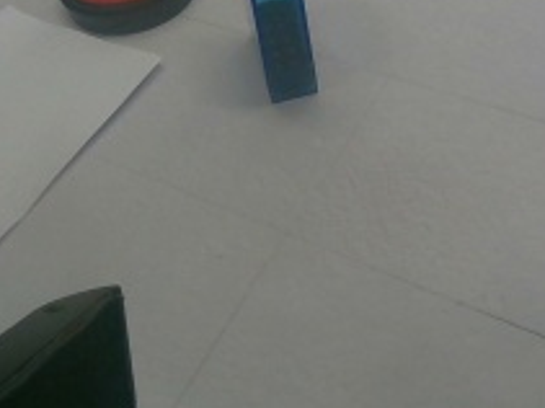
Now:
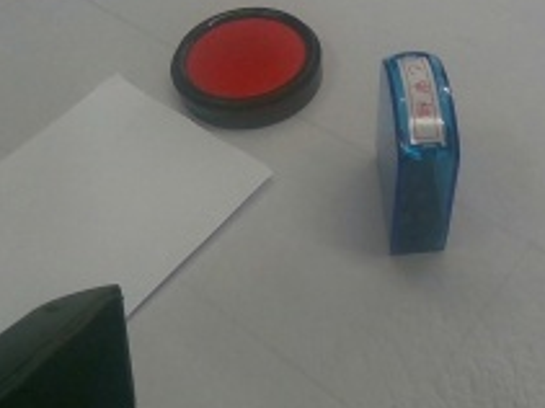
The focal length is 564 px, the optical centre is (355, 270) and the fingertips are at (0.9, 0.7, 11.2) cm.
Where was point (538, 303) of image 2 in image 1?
[400, 117]
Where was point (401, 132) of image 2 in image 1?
out of view
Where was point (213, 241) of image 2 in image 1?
[115, 120]
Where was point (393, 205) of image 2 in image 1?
[262, 57]
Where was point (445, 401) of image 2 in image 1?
[330, 199]
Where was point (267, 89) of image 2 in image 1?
out of view
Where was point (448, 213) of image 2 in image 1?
[309, 50]
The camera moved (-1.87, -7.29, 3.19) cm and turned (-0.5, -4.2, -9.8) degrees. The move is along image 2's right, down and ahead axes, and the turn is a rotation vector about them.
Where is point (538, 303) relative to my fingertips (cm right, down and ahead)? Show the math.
Match in image 1: (400, 117)
Lens distortion: small
With the camera's turn undone = (400, 117) rotated by (0.5, 4.2, 9.8) degrees = (468, 124)
Parallax in y = 124 - 303 = -179 px
Pixels from centre = 124 - 270 = -146 px
Depth = (focal length * move down - pixels from centre * move ahead) / parallax = (564 * (-7.29) - (-146) * 3.19) / (-179) = (-4111.56 - (-465.74)) / (-179) = -3645.82 / (-179) = 20.4 cm
Right of the camera = (x - centre x) * depth / focal length = (538 - 355) * 20.4 / 564 = 6.6 cm
Down from the camera = (y - centre y) * depth / focal length = (303 - 270) * 20.4 / 564 = 1.2 cm
Offset = (right, down, depth) - fingertips = (6.6, 1.2, 20.4) - (0.9, 0.7, 11.2) = (5.7, 0.5, 9.2) cm
Between the fingers? no
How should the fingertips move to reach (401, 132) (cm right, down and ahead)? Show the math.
Match in image 1: out of view, so can't triangulate
Depth by eye: about 17.4 cm
Right of the camera = (x - centre x) * depth / focal length = (401 - 355) * 17.4 / 564 = 1.4 cm
Down from the camera = (y - centre y) * depth / focal length = (132 - 270) * 17.4 / 564 = -4.3 cm
Offset = (right, down, depth) - fingertips = (1.4, -4.3, 17.4) - (0.9, 0.7, 11.2) = (0.5, -5.0, 6.2) cm
Between the fingers? no
